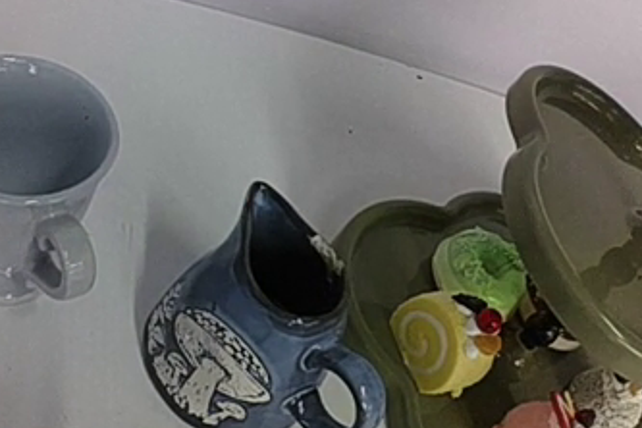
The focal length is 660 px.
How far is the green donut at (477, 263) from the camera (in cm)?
44.5
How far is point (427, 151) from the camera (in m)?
0.540
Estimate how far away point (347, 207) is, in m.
0.455
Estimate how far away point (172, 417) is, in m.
0.303
